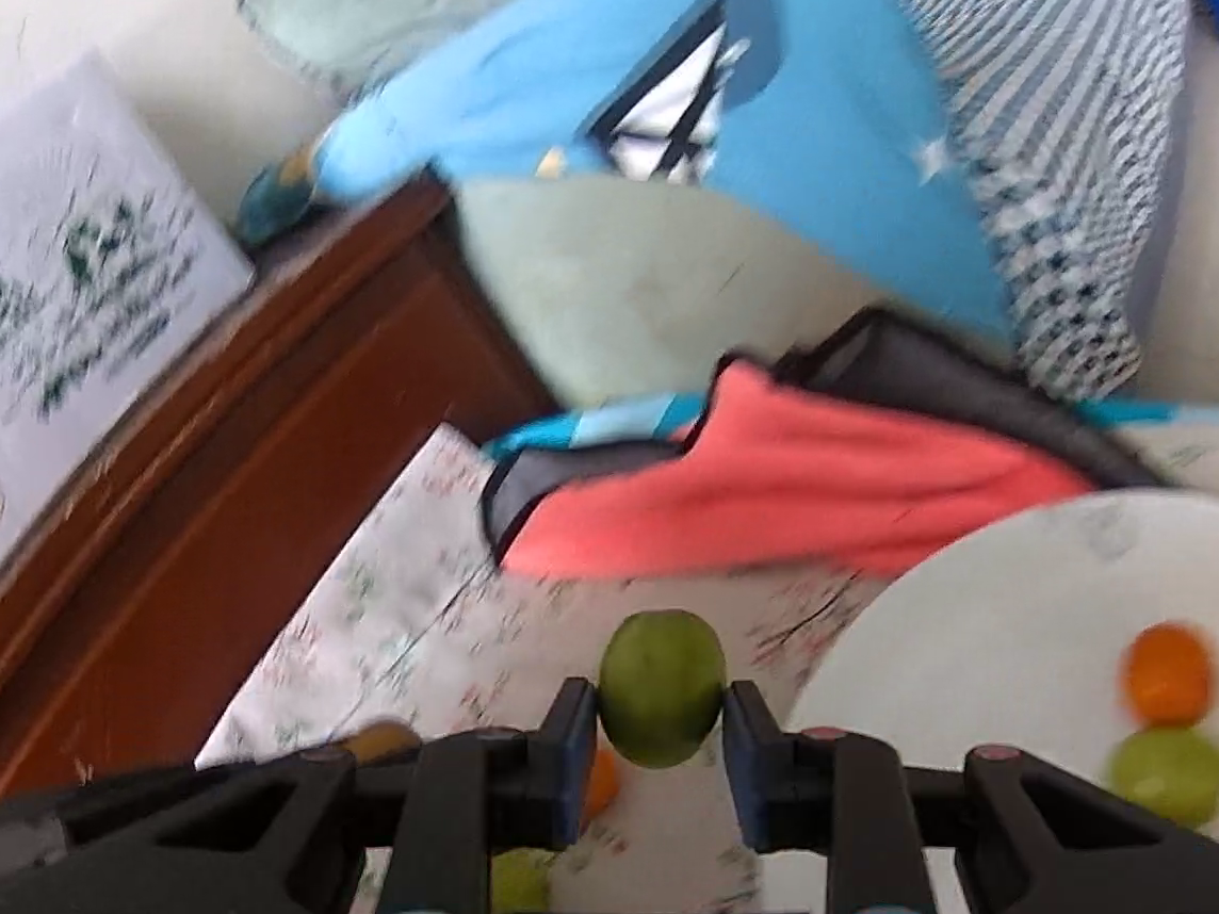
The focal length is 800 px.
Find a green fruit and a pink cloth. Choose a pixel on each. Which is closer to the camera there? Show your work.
Green fruit: at (662, 668), depth ≈ 14.2 cm
Pink cloth: at (785, 475), depth ≈ 31.4 cm
Comparison: 14.2 < 31.4
Closer to the camera: green fruit
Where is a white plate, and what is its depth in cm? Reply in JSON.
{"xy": [1005, 639], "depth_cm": 23.5}
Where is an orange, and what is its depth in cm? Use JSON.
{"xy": [1171, 682], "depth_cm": 17.6}
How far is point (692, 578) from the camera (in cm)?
34.2
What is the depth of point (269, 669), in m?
0.391
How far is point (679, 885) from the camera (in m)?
0.237
